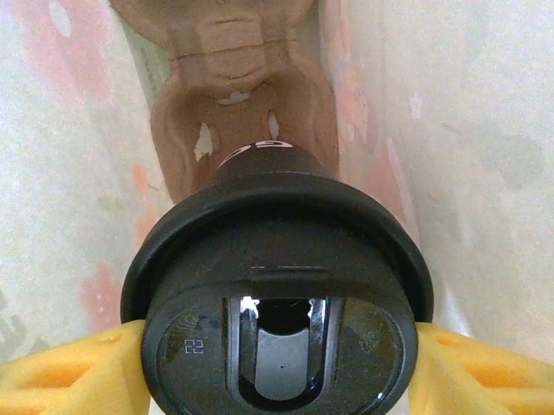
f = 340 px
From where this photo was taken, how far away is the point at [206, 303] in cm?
roughly 7.3 cm
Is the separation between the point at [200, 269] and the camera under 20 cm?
yes
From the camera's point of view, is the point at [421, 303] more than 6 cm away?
yes
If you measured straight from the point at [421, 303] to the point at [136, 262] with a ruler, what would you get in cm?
roughly 7.7 cm
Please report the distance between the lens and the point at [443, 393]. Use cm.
roughly 7.0 cm
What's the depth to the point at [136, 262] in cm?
roughly 8.5 cm
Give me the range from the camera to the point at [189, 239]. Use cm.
roughly 8.4 cm
